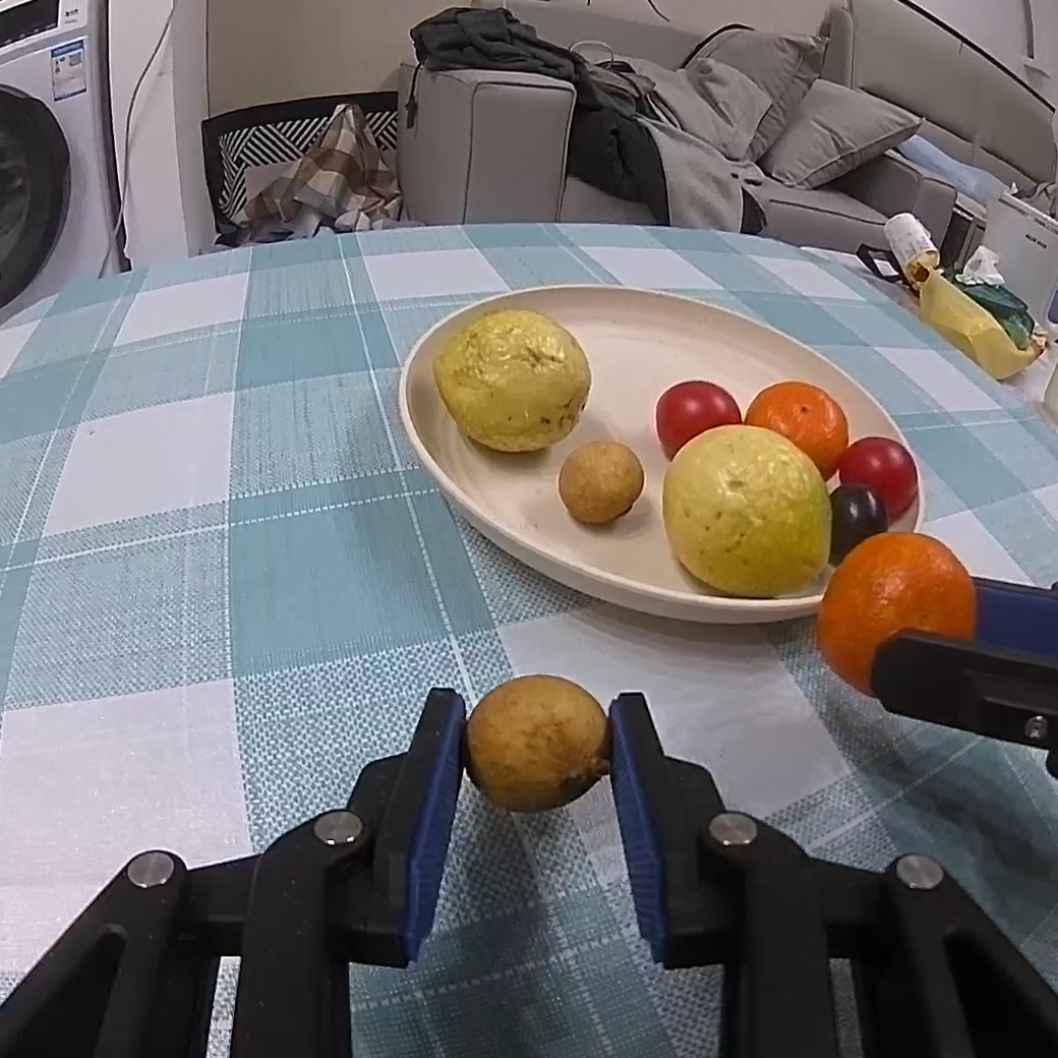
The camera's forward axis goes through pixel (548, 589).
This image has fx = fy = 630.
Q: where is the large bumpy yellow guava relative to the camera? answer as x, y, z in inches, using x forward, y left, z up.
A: (7.4, 0.3, 2.0)
